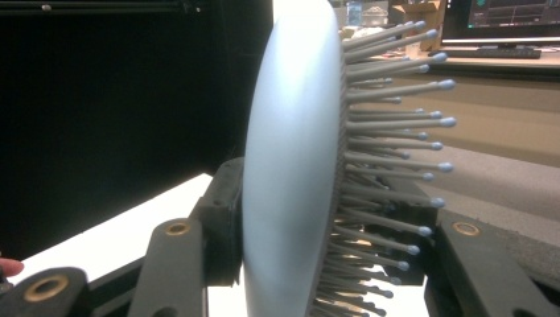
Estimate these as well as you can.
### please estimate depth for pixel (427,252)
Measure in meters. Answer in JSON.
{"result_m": 0.074}

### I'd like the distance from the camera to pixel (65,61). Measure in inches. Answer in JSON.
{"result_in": 40.3}

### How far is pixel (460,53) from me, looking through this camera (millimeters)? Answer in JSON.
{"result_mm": 1423}

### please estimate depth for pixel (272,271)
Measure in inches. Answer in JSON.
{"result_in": 2.5}

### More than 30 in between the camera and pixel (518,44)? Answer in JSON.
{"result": true}

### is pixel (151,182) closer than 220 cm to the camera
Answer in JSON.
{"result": true}

